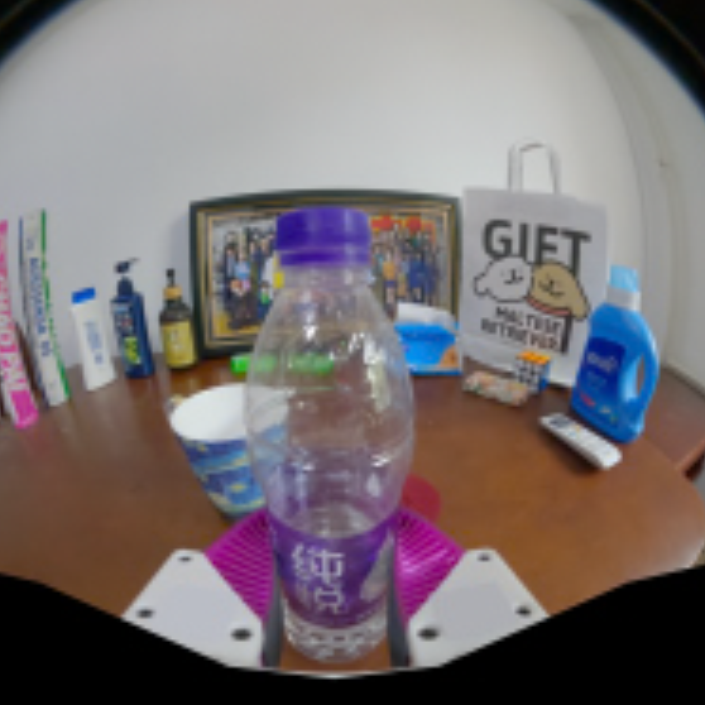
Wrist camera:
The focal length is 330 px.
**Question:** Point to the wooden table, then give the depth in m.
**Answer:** [81, 524], 0.212 m

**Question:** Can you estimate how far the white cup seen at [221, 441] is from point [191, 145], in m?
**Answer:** 0.743 m

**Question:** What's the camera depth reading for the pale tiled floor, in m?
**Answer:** I don't see a pale tiled floor.

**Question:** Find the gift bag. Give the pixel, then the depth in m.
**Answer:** [532, 289], 0.528 m

